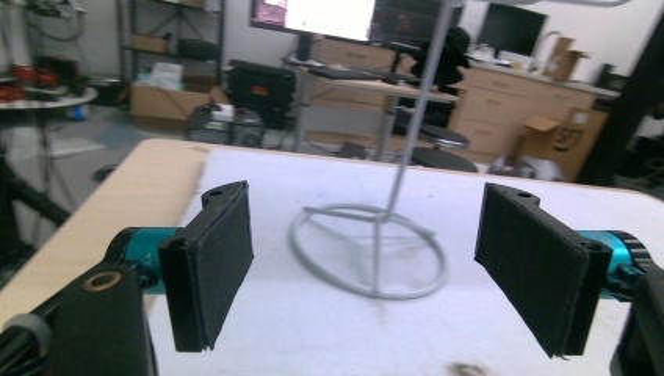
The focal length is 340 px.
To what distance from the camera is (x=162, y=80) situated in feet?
7.902

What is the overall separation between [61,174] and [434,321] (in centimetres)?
194.5

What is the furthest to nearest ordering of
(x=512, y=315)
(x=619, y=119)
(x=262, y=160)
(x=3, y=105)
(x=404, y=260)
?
1. (x=3, y=105)
2. (x=619, y=119)
3. (x=262, y=160)
4. (x=404, y=260)
5. (x=512, y=315)

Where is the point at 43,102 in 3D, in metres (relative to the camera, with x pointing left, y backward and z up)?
(1.793, -2.089, 0.530)

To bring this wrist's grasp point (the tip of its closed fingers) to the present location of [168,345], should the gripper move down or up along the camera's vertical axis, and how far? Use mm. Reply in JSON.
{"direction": "down", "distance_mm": 75}

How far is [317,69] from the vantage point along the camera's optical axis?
153.2 centimetres

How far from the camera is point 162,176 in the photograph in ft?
1.269

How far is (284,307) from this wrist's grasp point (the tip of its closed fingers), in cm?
13.0

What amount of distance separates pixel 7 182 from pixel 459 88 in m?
2.978

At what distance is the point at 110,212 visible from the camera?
0.305m

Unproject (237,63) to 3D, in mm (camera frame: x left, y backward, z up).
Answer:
(778, -2772, 1020)

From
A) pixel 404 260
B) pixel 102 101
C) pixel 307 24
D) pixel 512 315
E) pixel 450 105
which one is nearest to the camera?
pixel 512 315

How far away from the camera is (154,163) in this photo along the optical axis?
41.4 cm

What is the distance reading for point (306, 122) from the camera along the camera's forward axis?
2.007 m

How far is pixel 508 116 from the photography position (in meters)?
3.112

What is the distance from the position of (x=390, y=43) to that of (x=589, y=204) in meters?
1.599

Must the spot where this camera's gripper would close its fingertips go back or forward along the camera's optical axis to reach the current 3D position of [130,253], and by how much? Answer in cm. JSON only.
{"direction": "back", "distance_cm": 4.1}

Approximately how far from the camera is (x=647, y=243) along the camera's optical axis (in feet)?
1.397

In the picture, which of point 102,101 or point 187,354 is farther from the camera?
point 102,101

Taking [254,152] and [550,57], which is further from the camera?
[550,57]

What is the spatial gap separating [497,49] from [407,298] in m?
3.590

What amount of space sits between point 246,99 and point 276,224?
272.3cm

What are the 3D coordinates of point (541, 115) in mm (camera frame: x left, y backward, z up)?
(-1941, -3142, 679)

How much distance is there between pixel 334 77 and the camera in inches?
58.34

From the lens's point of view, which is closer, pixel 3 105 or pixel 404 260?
pixel 404 260

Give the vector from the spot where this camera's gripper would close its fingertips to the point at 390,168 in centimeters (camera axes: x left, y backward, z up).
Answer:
(-7.8, -39.6, 3.7)

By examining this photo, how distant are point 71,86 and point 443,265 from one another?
9.762 feet
